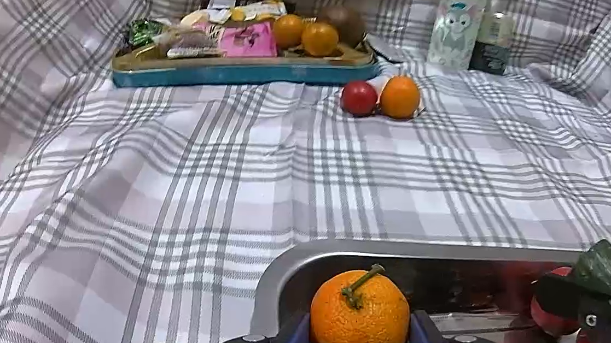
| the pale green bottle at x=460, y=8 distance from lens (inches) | 19.2 |
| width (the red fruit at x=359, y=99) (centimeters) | 3.5 |
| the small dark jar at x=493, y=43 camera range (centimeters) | 53.0 |
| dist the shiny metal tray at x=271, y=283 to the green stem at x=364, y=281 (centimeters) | 6.7 |
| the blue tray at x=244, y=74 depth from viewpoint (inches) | 15.4 |
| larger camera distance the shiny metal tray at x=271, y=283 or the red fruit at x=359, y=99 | red fruit |
